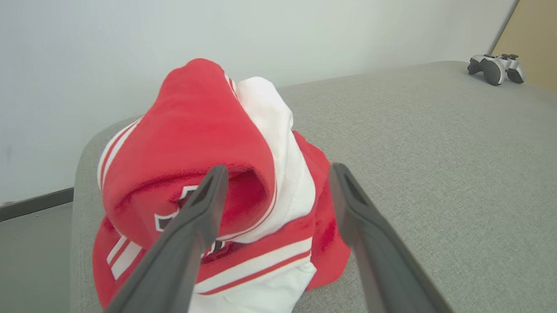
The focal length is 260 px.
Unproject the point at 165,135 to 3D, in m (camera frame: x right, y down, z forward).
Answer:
(-0.061, -0.012, 0.137)

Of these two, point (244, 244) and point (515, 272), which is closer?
point (244, 244)

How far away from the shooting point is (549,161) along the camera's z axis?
40.0cm

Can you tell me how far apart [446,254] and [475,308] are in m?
0.051

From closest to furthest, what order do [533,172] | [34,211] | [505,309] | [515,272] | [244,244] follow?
1. [244,244]
2. [505,309]
3. [515,272]
4. [533,172]
5. [34,211]

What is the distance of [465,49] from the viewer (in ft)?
4.407

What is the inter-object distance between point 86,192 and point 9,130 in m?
0.473

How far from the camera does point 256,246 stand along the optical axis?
0.544ft

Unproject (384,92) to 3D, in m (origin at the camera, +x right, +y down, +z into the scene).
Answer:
(0.207, -0.124, 0.519)

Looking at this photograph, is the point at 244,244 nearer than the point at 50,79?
Yes

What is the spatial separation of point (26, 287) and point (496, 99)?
108.5 centimetres

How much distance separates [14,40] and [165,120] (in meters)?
0.588

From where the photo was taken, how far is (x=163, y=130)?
0.141m

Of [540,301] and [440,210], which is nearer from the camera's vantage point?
[540,301]

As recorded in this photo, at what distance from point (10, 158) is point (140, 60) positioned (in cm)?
40.2

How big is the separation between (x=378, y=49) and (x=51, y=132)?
1.090m

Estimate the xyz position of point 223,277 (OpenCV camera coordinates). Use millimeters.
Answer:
(-35, 76, 157)

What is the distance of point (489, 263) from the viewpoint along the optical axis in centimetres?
25.3

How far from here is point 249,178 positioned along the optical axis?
146 mm

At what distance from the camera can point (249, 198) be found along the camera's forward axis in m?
0.146

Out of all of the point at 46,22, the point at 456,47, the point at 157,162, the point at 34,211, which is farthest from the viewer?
the point at 456,47

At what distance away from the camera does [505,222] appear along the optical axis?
0.296 m

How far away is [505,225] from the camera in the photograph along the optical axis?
0.959 ft
